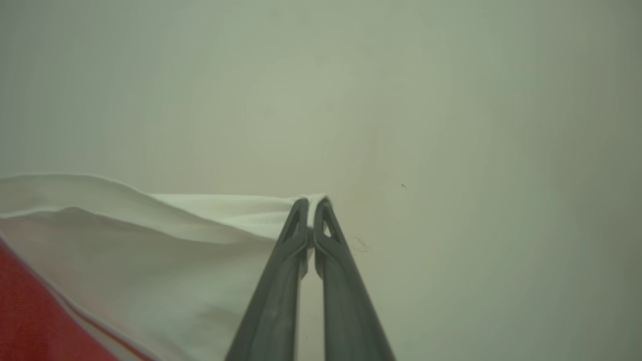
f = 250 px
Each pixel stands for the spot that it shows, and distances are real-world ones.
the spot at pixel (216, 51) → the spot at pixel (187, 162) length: 0.20 m
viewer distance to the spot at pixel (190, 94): 0.43 m
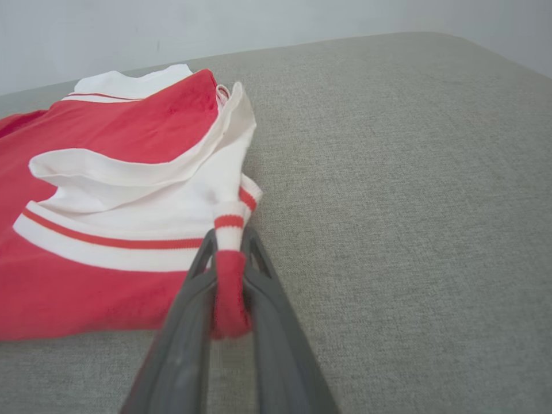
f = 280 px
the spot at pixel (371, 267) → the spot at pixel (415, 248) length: 0.03 m
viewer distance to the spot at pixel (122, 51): 0.56 m
